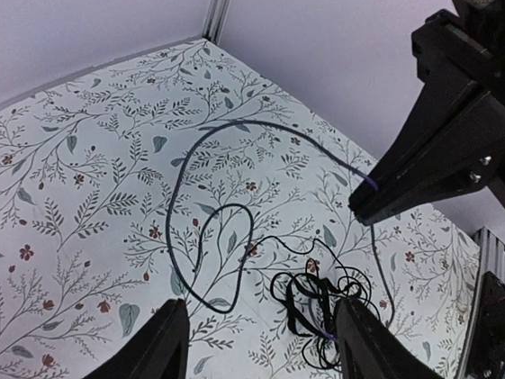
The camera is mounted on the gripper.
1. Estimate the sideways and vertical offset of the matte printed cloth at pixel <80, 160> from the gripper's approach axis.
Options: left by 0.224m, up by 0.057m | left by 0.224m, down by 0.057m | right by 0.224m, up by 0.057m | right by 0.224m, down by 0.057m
left by 0.224m, down by 0.057m
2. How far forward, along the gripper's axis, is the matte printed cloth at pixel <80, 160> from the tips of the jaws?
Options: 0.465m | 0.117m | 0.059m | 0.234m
0.234m
